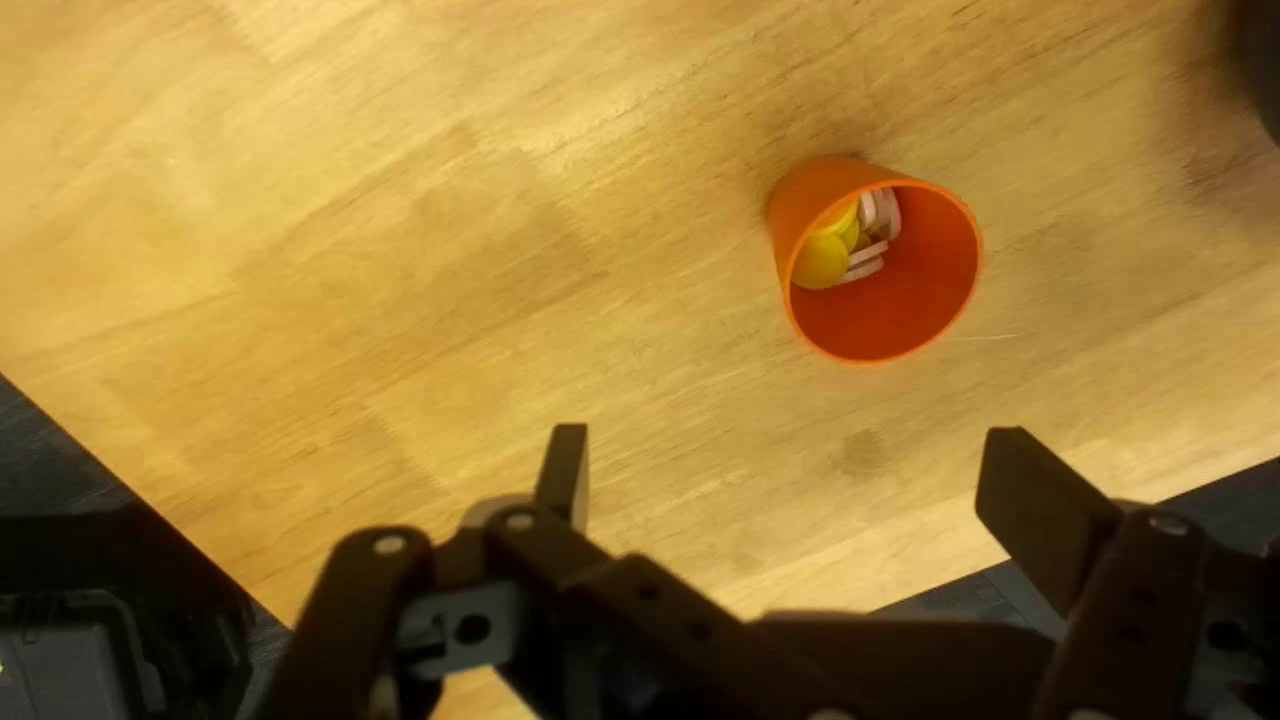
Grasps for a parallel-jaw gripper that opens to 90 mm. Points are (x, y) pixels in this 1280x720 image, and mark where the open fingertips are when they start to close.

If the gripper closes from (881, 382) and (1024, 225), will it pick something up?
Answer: No

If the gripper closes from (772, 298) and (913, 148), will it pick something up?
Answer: Yes

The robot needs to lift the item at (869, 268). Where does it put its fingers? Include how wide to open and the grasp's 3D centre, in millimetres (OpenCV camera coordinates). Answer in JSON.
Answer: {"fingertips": [[761, 286], [917, 154]], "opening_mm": 90, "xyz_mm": [90, -65, 340]}

